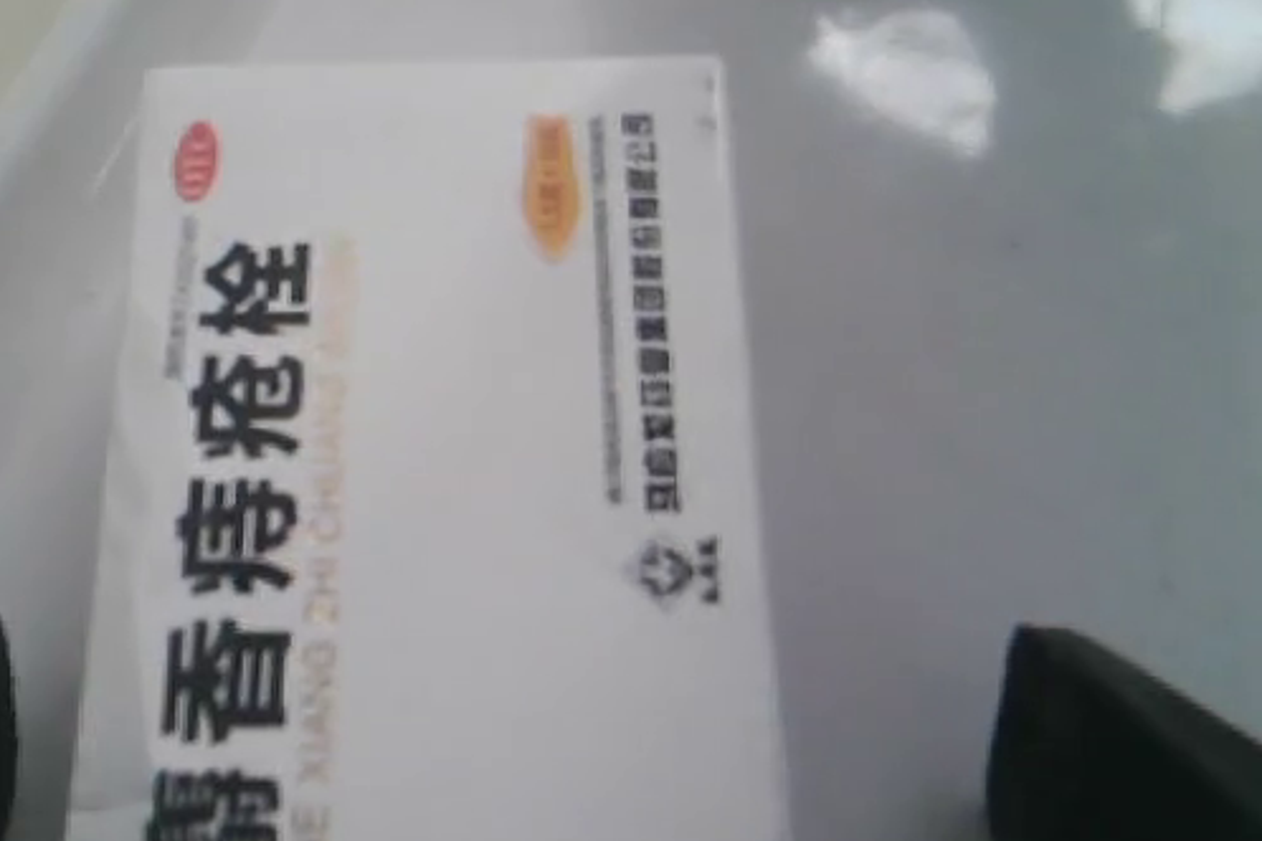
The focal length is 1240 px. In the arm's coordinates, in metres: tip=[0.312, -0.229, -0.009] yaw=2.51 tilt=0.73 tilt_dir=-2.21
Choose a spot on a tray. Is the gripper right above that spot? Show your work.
Tray: pixel (1019, 333)
Where the gripper would land: (523, 720)
Error right in the picture ≈ 0.058 m
Error up in the picture ≈ 0.043 m
Picture right, in the arm's axes = (cos(yaw), sin(yaw)) = (cos(2.51), sin(2.51)) = (-0.807, 0.590)
Picture up, in the arm's axes = (-sin(yaw), cos(yaw)) = (-0.590, -0.807)
Move = error right × picture right + error up × picture up = 0.058 × (-0.807, 0.590) + 0.043 × (-0.590, -0.807) = (-0.072, 0.000) m
Target = tip + move = (0.312, -0.229) + (-0.072, 0.000) = (0.240, -0.229) m
Length of the move = √((-0.072)² + 0.000²) = 0.072 m
Lined up (within 0.02 m)? 0.072 ≥ 0.02, so no
